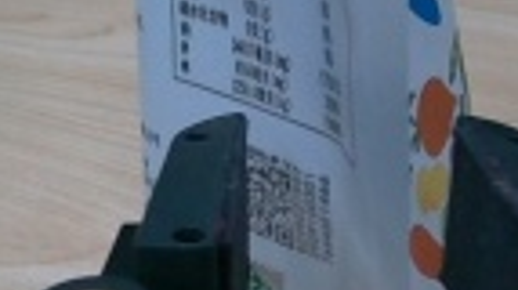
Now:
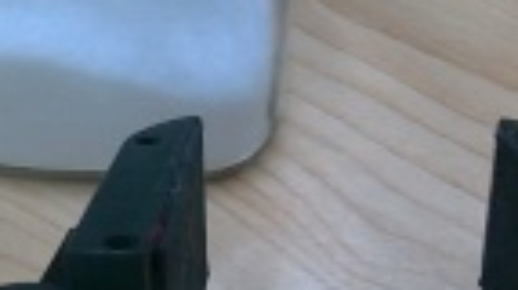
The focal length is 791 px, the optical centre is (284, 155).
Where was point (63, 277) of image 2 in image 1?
on the gripper
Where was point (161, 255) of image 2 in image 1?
on the gripper
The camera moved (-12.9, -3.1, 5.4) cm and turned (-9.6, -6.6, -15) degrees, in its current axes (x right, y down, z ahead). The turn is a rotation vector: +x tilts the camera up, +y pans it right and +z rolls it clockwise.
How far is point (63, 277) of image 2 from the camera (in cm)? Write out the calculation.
Match in image 1: it moves with the camera, so can't triangulate
Depth ≈ 7.4 cm
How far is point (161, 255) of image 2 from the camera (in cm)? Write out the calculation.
Match in image 1: it moves with the camera, so can't triangulate
Depth ≈ 7.5 cm
